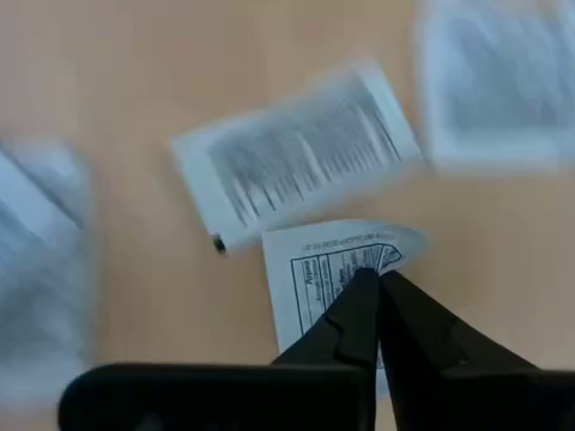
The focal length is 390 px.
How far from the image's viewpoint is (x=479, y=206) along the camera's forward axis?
107 mm

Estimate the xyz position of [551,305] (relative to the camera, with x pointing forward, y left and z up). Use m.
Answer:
(0.108, -0.079, -0.027)

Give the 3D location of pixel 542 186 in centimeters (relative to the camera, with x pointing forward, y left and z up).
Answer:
(10.9, -7.6, 0.9)

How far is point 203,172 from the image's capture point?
102 mm

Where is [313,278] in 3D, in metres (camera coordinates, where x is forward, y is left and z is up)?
(0.104, -0.007, -0.017)

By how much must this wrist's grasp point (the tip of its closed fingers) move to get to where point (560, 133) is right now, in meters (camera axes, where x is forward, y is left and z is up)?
(0.001, -0.061, 0.045)

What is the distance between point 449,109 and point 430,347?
0.239 ft

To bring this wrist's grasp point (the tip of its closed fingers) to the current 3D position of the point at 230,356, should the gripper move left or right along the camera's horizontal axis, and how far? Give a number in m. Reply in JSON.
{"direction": "left", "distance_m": 0.036}

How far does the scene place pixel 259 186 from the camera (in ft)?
0.34

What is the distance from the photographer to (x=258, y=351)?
104mm

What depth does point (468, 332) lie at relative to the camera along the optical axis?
0.07 metres

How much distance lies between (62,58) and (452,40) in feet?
0.33

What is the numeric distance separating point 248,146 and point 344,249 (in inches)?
1.47

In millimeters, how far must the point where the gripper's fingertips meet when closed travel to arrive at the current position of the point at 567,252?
64

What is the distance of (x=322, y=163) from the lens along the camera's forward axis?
0.342 ft

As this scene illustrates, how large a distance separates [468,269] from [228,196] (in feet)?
0.23

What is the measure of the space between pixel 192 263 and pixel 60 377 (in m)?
0.04

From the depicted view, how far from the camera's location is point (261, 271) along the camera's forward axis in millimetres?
104

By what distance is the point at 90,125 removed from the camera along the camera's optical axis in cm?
10.1

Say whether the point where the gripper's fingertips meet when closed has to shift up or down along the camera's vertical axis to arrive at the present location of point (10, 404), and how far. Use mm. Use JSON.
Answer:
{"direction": "down", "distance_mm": 26}

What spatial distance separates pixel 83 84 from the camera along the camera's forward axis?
0.10 m
